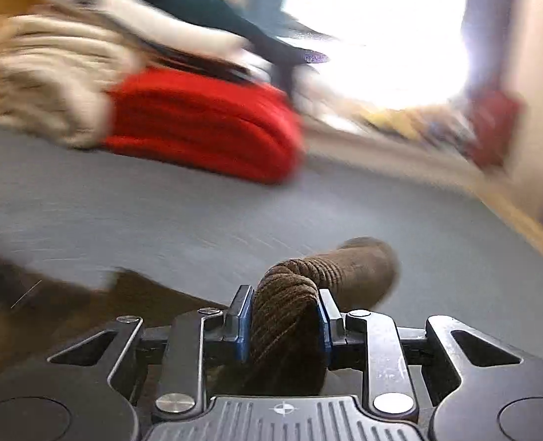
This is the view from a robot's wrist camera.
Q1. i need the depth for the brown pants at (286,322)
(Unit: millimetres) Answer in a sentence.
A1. The brown pants at (286,322) has a depth from the camera of 122 millimetres.

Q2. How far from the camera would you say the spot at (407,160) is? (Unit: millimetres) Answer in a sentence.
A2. The camera sees the spot at (407,160) at a depth of 1562 millimetres.

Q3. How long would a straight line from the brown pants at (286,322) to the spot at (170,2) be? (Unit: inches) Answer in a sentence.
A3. The spot at (170,2) lies at a distance from the brown pants at (286,322) of about 51.1 inches.

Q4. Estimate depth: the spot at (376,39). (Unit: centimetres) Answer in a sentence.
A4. Relative to the camera, the spot at (376,39) sits at a depth of 215.1 centimetres.

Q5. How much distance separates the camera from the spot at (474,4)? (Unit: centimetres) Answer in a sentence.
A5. Seen from the camera, the spot at (474,4) lies at a depth of 175.0 centimetres.

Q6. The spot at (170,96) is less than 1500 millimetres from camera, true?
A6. Yes

